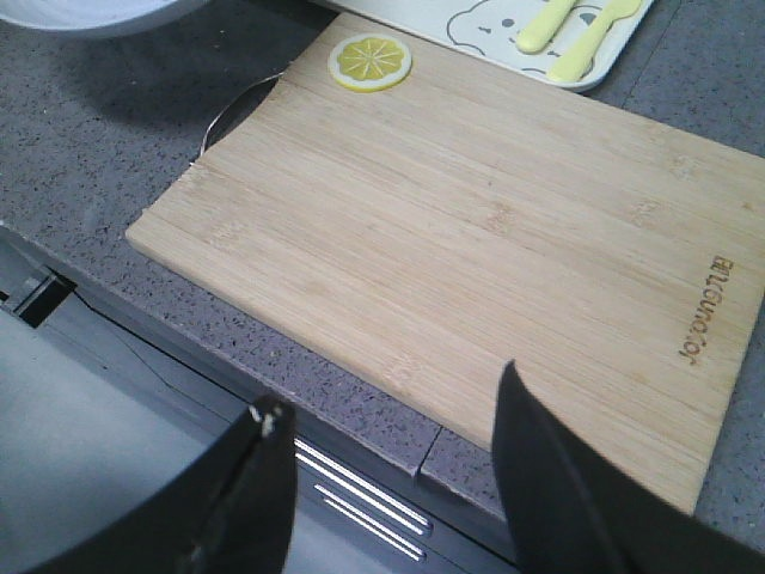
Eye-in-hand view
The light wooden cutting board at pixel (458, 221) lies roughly 9 inches from the fingertips.
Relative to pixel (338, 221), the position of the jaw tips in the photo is lower.
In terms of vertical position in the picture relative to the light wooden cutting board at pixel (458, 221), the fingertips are further down.
